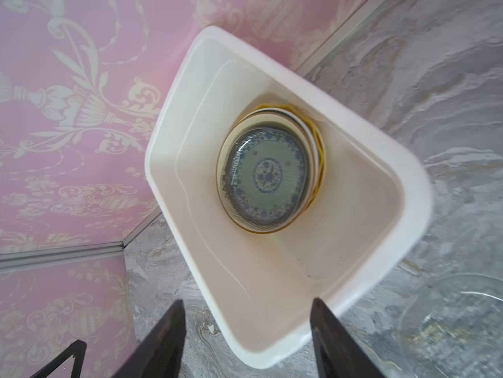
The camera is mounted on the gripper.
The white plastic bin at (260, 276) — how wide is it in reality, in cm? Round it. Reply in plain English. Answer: Maybe 23 cm.
